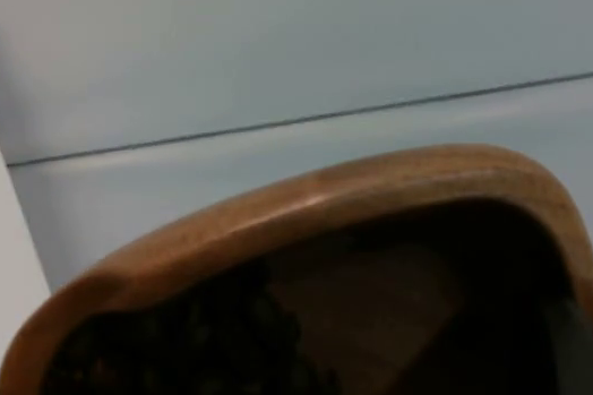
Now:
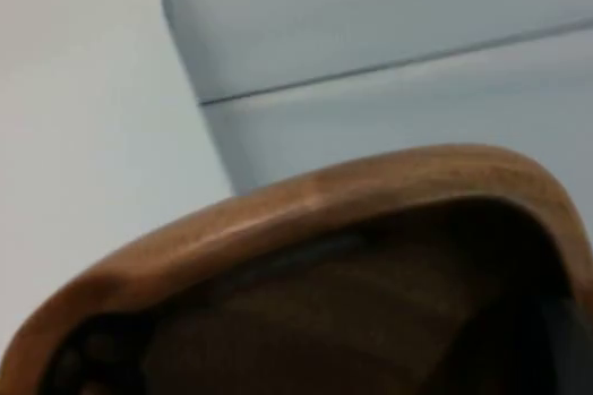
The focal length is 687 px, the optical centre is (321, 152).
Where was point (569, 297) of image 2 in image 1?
on the gripper
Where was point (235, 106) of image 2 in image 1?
[50, 168]
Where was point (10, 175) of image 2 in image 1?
out of view
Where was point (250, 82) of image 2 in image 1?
[68, 143]
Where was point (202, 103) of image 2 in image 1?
[9, 164]
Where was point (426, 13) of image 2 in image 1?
[258, 88]
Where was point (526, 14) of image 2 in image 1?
[352, 97]
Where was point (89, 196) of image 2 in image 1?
out of view
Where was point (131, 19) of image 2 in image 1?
out of view
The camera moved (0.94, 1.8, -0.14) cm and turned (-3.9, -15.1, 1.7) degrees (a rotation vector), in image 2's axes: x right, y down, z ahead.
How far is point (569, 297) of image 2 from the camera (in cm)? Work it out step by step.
In image 1: it moves with the camera, so can't triangulate
Depth by eye: about 11.1 cm
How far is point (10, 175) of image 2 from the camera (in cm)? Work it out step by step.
In image 1: out of view, so can't triangulate
Depth by eye: about 42.7 cm
